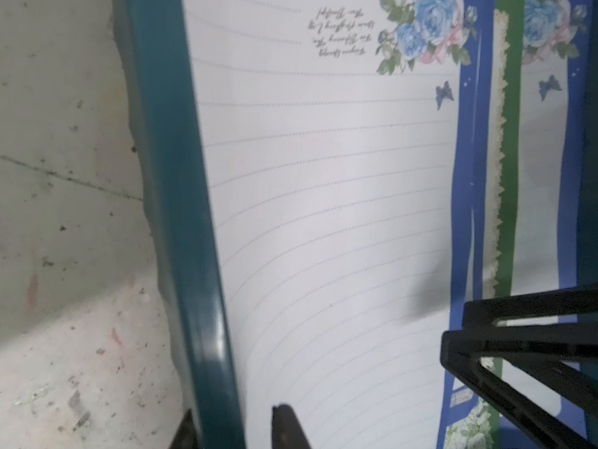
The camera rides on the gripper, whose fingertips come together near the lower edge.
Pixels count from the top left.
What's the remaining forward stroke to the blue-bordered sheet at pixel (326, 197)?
6.9 centimeters
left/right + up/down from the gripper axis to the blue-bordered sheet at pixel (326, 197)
right by 3.1 centimeters, then up by 2.4 centimeters
